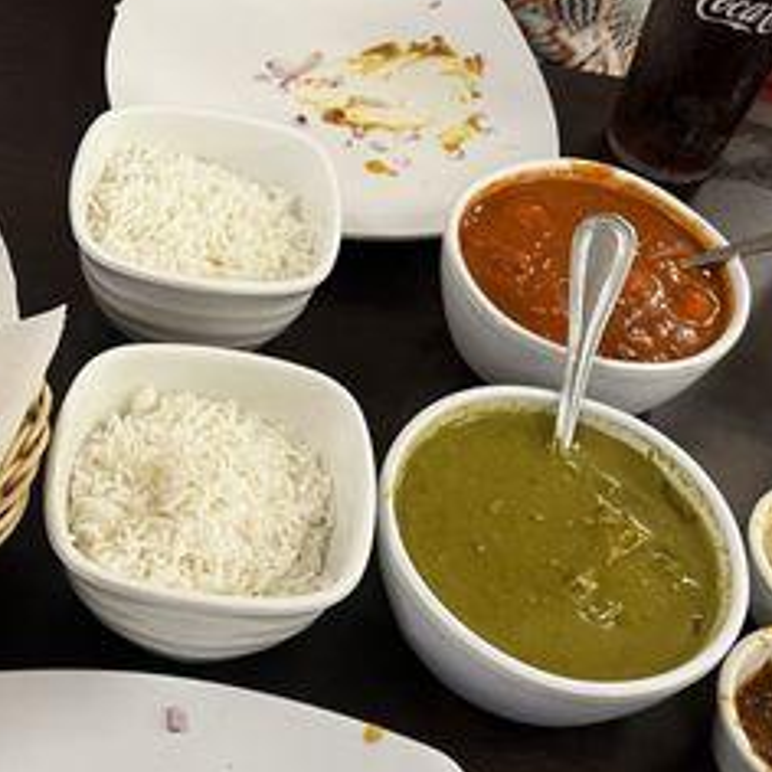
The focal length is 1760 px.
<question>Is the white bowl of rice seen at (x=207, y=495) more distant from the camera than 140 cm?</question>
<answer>No</answer>
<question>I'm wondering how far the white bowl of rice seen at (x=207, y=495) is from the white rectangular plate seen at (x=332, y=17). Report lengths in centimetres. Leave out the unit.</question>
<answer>34.8</answer>
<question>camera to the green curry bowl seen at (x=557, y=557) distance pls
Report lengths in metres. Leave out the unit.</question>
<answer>0.604</answer>
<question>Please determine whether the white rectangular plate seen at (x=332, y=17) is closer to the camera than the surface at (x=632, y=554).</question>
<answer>No</answer>
